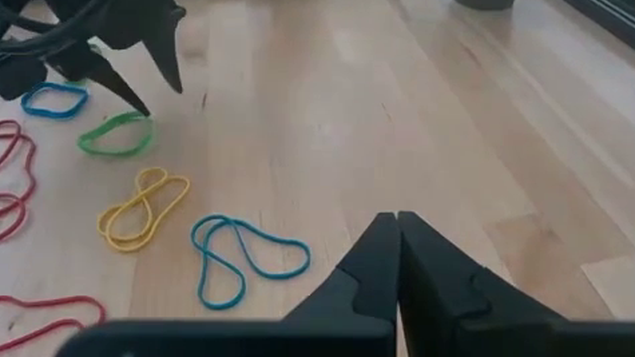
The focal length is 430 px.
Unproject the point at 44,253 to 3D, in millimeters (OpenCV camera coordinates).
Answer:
(-179, 49, 301)

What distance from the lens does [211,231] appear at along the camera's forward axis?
12.08 inches

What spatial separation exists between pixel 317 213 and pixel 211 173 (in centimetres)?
9.4

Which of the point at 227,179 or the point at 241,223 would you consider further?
the point at 227,179

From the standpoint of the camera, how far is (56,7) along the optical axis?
307 mm

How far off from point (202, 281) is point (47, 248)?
0.113 m

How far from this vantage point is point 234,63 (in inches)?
18.51

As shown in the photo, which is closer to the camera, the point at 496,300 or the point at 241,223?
the point at 496,300

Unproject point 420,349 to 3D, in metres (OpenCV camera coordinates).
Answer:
(0.019, 0.032, 0.079)

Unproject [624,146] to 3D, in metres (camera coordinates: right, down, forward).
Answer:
(0.269, -0.028, 0.357)

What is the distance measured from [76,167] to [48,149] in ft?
0.132

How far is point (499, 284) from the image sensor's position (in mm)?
71

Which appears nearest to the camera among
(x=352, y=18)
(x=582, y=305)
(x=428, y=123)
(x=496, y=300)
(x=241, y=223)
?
(x=496, y=300)

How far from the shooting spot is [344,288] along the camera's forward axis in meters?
0.071

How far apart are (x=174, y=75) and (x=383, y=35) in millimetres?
252

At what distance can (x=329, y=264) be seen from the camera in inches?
11.20

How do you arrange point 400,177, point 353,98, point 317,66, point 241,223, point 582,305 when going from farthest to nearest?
point 317,66 → point 353,98 → point 400,177 → point 241,223 → point 582,305

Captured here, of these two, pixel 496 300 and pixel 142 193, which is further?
pixel 142 193

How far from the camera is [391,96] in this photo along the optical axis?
0.420m

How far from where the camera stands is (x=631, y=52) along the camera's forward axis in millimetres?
474

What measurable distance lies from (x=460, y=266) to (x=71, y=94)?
0.455 m

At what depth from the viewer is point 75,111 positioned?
414mm

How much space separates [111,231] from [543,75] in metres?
0.430
